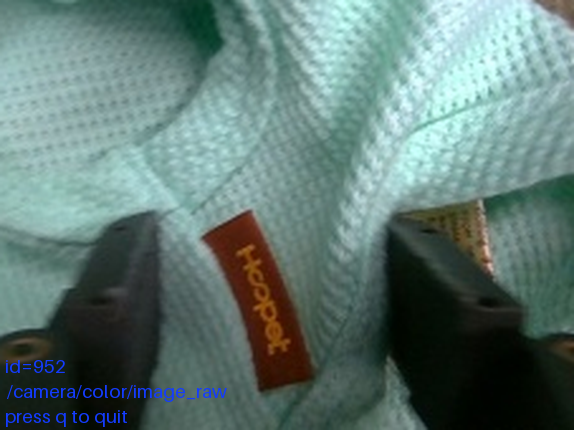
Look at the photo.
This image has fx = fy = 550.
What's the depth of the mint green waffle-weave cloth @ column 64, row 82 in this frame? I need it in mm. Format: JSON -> {"result_mm": 89}
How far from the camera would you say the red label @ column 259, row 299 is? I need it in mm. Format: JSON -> {"result_mm": 92}
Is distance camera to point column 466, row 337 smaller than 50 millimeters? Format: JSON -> {"result": false}
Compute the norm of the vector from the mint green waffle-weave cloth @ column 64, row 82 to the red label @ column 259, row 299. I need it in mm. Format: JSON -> {"result_mm": 49}
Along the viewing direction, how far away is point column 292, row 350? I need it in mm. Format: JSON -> {"result_mm": 92}
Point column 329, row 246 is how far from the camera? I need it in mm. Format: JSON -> {"result_mm": 91}
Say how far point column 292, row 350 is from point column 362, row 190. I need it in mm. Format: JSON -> {"result_mm": 29}
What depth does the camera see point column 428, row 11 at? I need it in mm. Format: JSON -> {"result_mm": 90}
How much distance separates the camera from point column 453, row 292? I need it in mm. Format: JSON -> {"result_mm": 73}
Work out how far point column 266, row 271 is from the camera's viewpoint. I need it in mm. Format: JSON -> {"result_mm": 92}
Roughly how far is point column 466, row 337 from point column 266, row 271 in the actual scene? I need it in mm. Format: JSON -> {"result_mm": 34}
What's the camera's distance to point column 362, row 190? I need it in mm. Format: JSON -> {"result_mm": 90}
